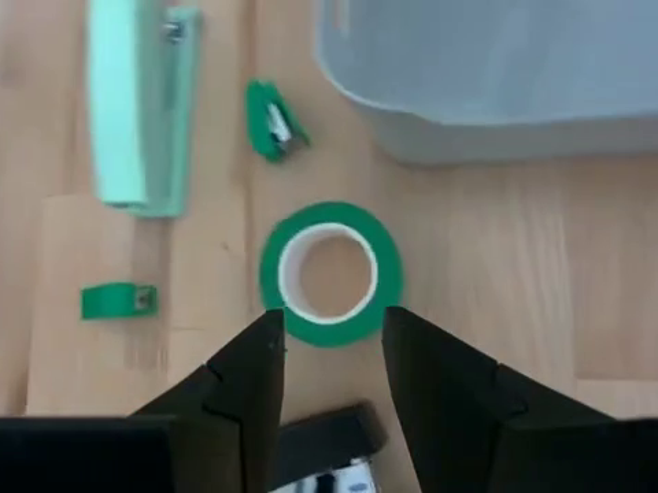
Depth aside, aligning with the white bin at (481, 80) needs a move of 76 mm right and 57 mm up.
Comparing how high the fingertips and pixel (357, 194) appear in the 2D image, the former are lower.
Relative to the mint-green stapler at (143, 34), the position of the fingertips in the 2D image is lower.
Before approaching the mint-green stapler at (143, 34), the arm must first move 79 mm left and 77 mm up.
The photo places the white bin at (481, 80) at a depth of 199 mm.
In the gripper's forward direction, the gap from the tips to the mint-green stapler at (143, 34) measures 131 mm.
